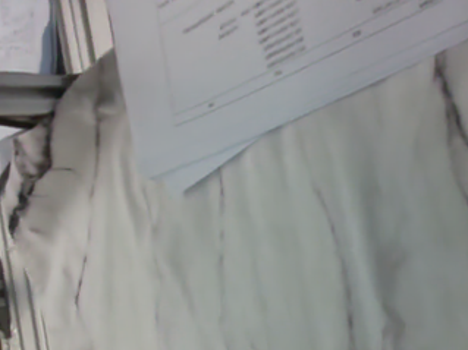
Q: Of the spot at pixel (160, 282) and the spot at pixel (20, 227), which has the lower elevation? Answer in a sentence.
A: The one that's lower is the spot at pixel (160, 282).
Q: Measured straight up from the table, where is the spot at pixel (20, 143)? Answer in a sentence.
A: Relative to the table, the height of the spot at pixel (20, 143) is 2.1 inches.
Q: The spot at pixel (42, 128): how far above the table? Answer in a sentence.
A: Relative to the table, the height of the spot at pixel (42, 128) is 1.9 inches.
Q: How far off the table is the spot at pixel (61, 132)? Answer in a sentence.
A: The spot at pixel (61, 132) is 1.4 inches above the table.
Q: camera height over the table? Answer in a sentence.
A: The camera is 10.8 inches above the table.
